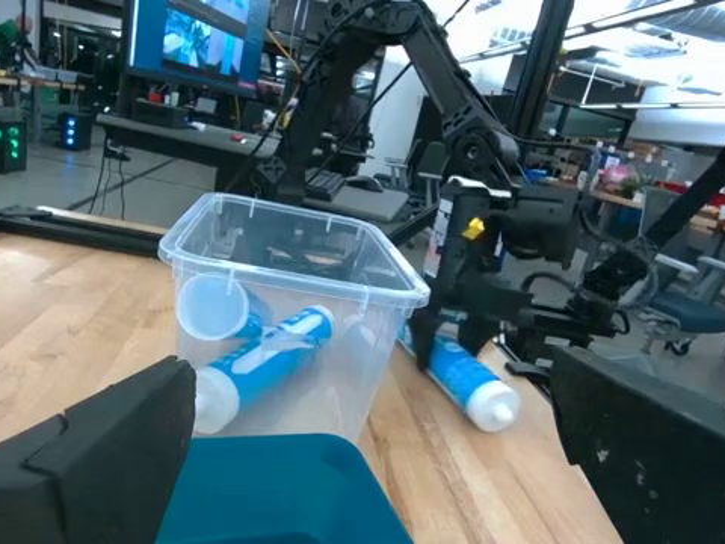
Of the two, the spot at pixel [299, 129] and the spot at pixel [633, 404], the farther is the spot at pixel [299, 129].
Of the two, the spot at pixel [201, 451] and the spot at pixel [681, 59], the farther is the spot at pixel [681, 59].
Of the two, the spot at pixel [687, 401] and the spot at pixel [521, 218], the farther is the spot at pixel [521, 218].
